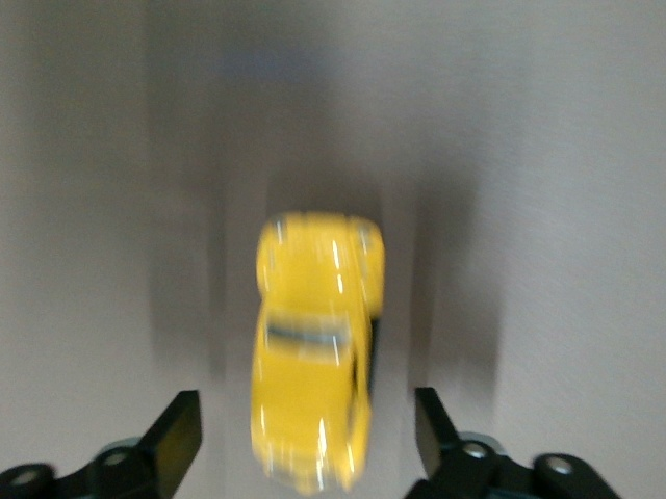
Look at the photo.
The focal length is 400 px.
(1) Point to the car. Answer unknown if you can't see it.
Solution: [315, 359]
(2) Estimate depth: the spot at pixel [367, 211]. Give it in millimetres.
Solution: 152
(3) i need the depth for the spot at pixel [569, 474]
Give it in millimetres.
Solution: 94
